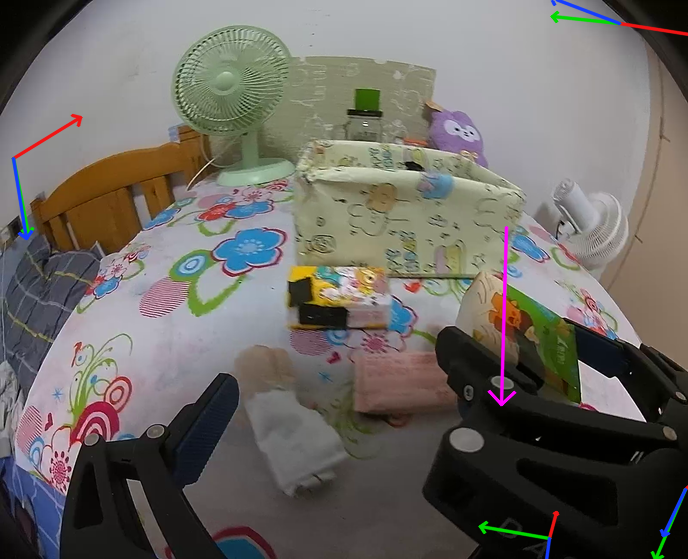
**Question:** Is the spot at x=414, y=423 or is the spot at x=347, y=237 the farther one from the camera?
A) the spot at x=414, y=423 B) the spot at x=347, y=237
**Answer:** B

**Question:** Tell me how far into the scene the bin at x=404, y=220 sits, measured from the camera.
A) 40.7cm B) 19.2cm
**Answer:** B

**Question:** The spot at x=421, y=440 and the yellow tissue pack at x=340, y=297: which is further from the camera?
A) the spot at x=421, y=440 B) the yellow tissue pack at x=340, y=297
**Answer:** B

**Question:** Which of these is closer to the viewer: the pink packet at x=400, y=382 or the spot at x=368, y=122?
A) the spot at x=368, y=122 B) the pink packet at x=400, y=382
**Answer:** B

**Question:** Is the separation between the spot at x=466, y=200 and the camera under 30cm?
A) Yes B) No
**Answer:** A

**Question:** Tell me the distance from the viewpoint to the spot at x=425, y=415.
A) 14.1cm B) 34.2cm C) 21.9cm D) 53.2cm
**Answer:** A

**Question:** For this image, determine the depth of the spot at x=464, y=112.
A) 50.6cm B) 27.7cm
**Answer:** A

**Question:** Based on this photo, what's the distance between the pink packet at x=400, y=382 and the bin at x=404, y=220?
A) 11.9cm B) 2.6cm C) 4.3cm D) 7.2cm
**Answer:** A

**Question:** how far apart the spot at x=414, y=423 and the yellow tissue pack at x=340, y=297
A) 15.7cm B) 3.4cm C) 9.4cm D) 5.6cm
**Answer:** C

